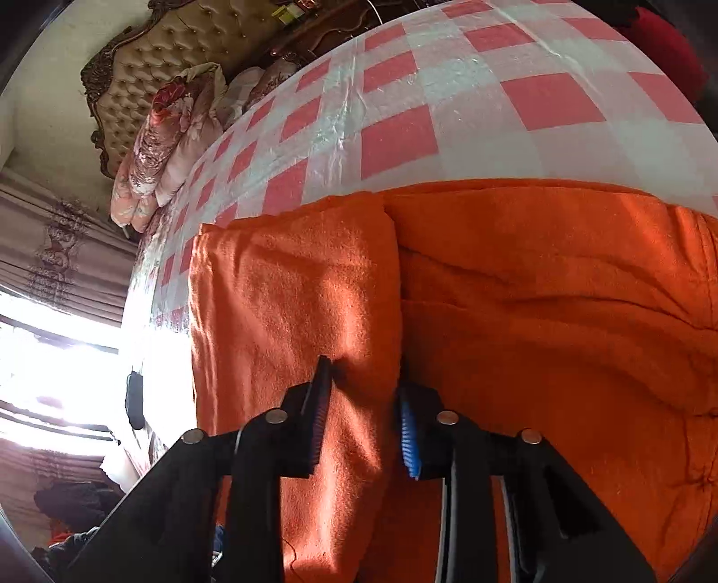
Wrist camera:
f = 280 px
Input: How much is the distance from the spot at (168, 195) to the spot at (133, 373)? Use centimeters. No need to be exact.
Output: 89
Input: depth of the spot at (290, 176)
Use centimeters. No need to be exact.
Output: 23
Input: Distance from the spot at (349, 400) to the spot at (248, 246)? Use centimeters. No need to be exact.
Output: 12
